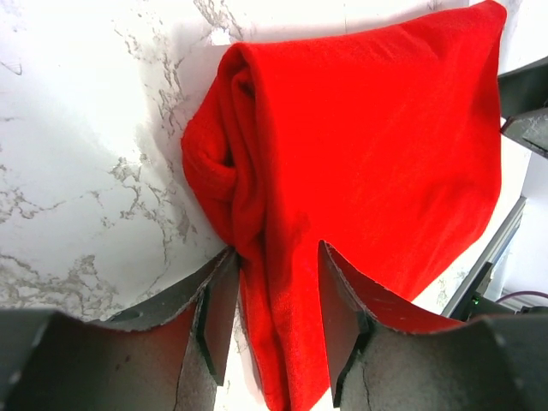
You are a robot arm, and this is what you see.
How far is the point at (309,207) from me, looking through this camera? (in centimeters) ~14.4 centimetres
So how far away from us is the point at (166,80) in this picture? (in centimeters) ~10.8 centimetres
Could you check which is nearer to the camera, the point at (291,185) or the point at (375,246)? the point at (291,185)
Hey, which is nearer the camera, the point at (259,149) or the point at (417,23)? the point at (259,149)
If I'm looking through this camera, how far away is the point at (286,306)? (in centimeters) ~15.5 centimetres
